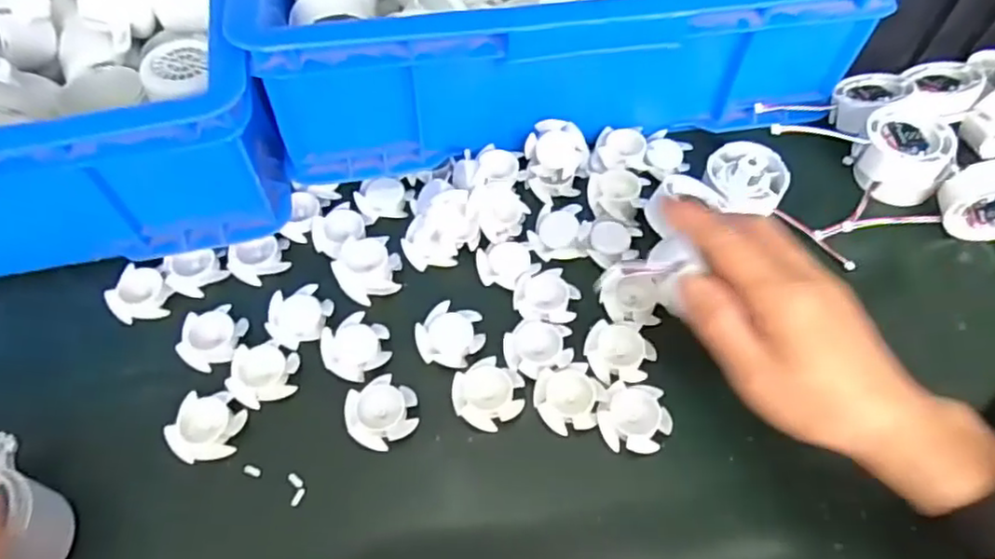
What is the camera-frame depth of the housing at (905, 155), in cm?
43.6
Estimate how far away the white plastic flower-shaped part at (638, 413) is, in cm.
36.3
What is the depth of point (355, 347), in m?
0.383
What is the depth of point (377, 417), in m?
0.361
